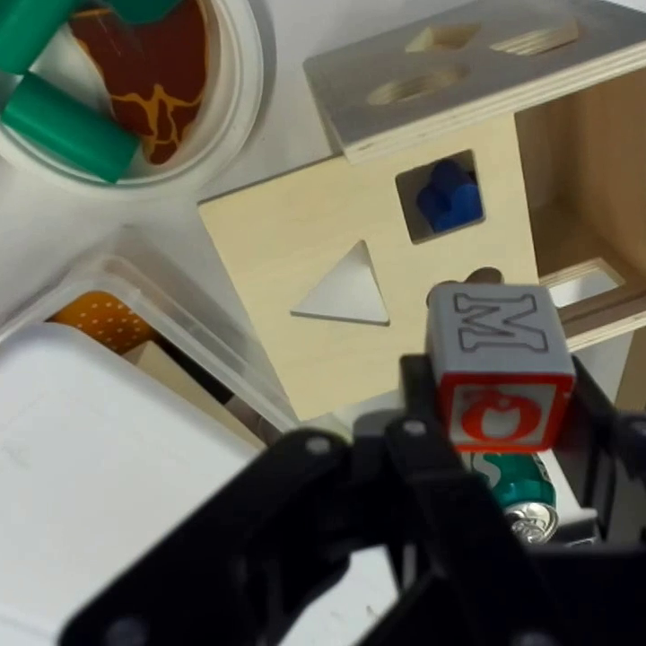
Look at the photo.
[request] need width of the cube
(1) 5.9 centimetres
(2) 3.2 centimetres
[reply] 2
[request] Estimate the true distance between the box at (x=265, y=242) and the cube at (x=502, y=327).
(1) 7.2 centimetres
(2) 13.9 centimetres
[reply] 2
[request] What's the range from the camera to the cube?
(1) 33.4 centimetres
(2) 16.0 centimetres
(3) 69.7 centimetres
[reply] 2
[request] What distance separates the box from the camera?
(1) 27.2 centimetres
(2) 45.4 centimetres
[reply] 1
